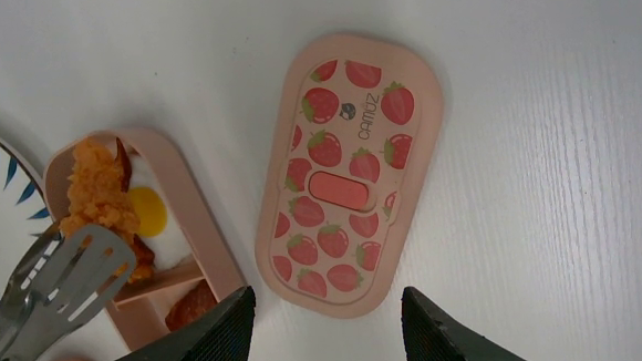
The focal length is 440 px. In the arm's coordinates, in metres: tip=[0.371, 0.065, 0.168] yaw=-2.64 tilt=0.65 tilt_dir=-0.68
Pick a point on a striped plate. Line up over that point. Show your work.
Striped plate: at (14, 217)
Where the gripper would land: (387, 207)
Offset right in the image ≈ -0.328 m
Offset up in the image ≈ -0.032 m
Image right, in the arm's axes = (cos(yaw), sin(yaw)) = (cos(-2.64), sin(-2.64)) = (-0.877, -0.481)
Image up, in the arm's axes = (-sin(yaw), cos(yaw)) = (0.481, -0.877)
Move = offset right · image right + offset up · image up = -0.328 · (-0.877, -0.481) + (-0.032) · (0.481, -0.877) = (0.272, 0.186) m
Target = tip + move = (0.371, 0.065) + (0.272, 0.186) = (0.643, 0.251) m
Length of the move = √(0.272² + 0.186²) = 0.330 m
Lined up before the move (within 0.02 m)? 0.330 ≥ 0.02, so no
